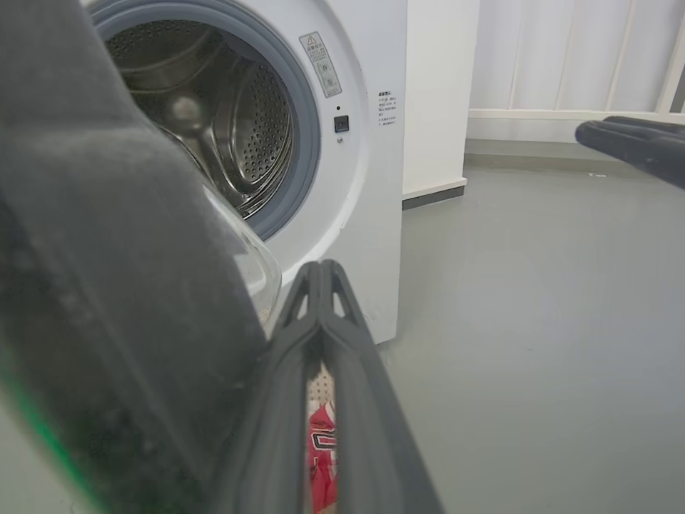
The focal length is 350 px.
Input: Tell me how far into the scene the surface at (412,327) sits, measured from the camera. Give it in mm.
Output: 800 millimeters or so.
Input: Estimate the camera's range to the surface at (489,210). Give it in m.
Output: Approximately 1.236 meters.
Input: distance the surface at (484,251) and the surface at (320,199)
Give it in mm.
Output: Somewhere around 665 millimeters.
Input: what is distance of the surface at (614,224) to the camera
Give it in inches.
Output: That's 43.2 inches.
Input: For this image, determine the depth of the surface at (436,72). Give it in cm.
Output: Approximately 108.9 centimeters.
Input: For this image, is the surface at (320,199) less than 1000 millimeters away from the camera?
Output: yes
